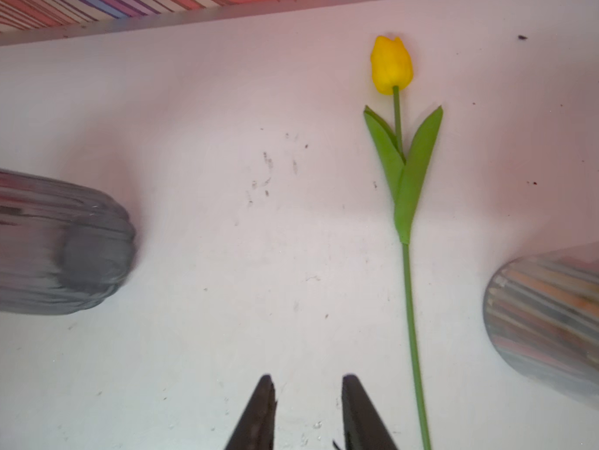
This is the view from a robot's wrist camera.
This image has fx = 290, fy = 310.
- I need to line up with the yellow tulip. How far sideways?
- Right by 0.069 m.
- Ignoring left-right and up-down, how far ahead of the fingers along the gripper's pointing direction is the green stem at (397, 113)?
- 0.212 m.
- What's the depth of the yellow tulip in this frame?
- 0.256 m.
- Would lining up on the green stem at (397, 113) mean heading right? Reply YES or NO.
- YES.
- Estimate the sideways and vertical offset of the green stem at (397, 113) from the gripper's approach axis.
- Right by 0.078 m / up by 0.054 m.
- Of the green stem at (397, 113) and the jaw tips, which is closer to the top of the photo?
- The green stem at (397, 113).
